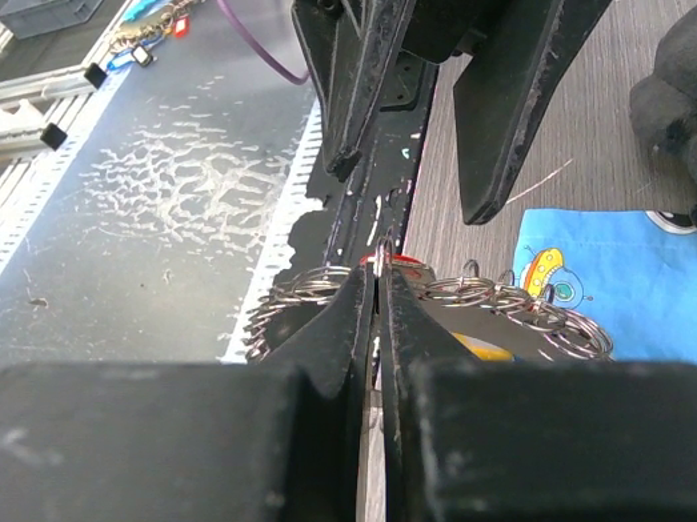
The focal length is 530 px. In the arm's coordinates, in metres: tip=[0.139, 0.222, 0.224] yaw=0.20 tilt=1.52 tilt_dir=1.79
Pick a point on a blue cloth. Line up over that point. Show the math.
Blue cloth: at (672, 297)
Where the gripper would land: (483, 452)
Offset right in the picture ≈ 0.128 m
Offset up in the picture ≈ 0.080 m
Picture right, in the arm's axes = (cos(yaw), sin(yaw)) = (cos(0.20), sin(0.20)) = (0.980, 0.199)
Picture up, in the arm's axes = (-sin(yaw), cos(yaw)) = (-0.199, 0.980)
Move = offset right × picture right + offset up × picture up = 0.128 × (0.980, 0.199) + 0.080 × (-0.199, 0.980) = (0.110, 0.104) m
Goal = tip + move = (0.139, 0.222) + (0.110, 0.104) = (0.249, 0.326) m
Length of the move = √(0.110² + 0.104²) = 0.151 m
Already lined up (within 0.02 m)? 0.151 ≥ 0.02, so no
